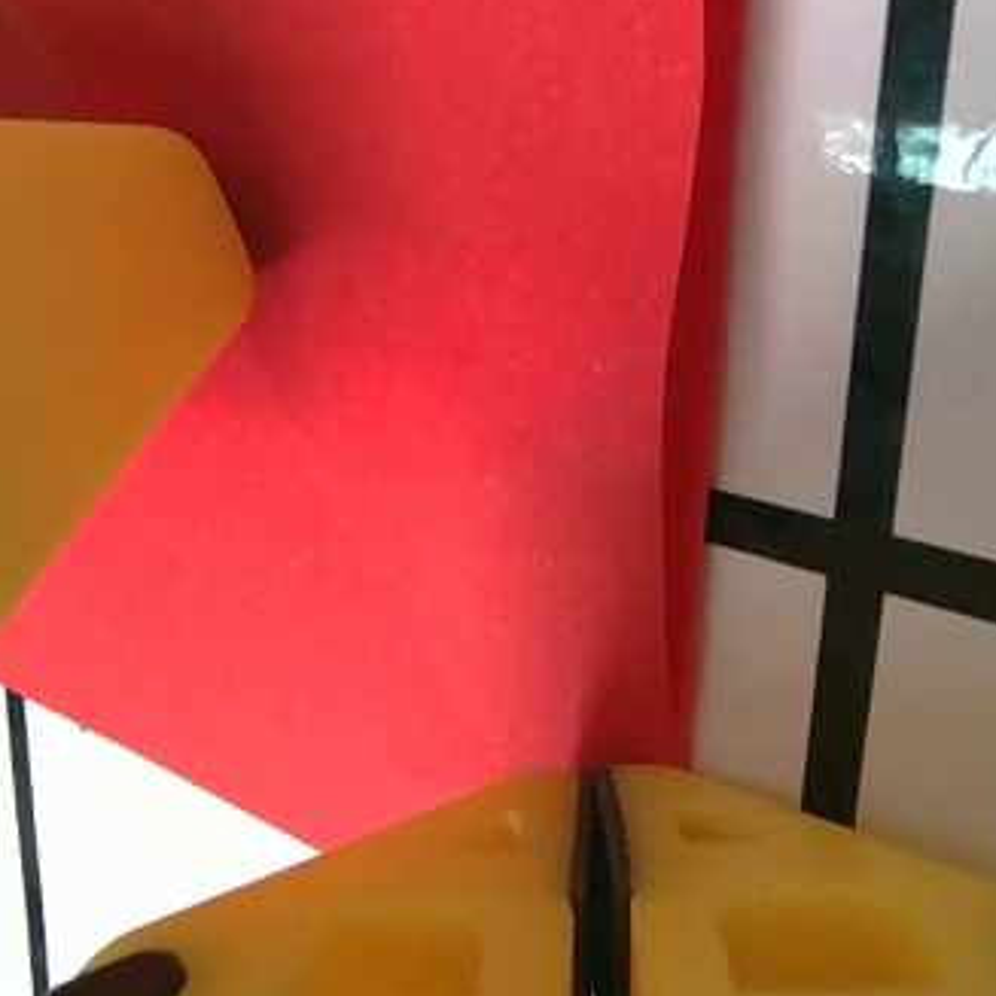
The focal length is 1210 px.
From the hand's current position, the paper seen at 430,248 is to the left.
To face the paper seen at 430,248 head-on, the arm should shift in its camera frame up.
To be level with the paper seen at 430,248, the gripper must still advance 1.6 centimetres.
